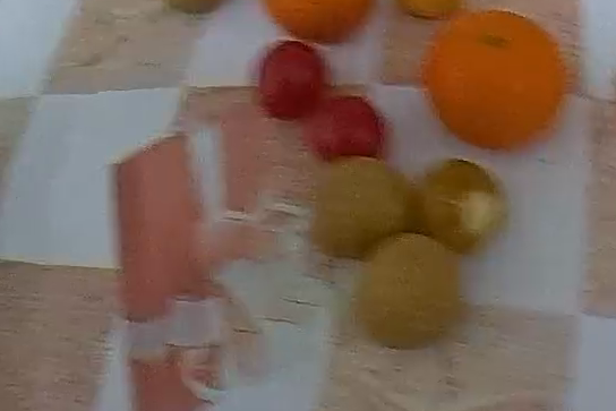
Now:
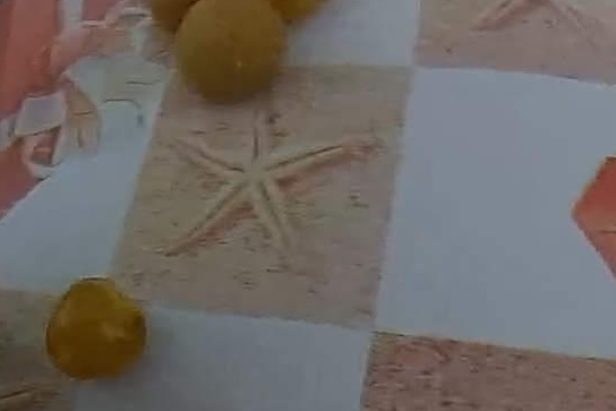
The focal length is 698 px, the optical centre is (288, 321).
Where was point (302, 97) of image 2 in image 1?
[476, 343]
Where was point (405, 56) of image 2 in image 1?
[572, 301]
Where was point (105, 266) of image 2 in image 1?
out of view
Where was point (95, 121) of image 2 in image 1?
[260, 343]
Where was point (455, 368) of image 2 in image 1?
out of view
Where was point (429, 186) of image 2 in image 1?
out of view
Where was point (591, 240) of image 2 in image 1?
out of view
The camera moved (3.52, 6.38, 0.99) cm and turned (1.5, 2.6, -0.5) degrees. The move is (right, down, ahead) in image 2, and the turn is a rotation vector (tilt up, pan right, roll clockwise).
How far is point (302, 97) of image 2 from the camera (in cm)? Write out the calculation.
In image 1: (476, 343)
Lens distortion: too large to triangulate
Estimated depth ≈ 16.1 cm
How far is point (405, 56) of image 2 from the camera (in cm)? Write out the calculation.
In image 1: (572, 301)
Lens distortion: too large to triangulate
Estimated depth ≈ 15.8 cm
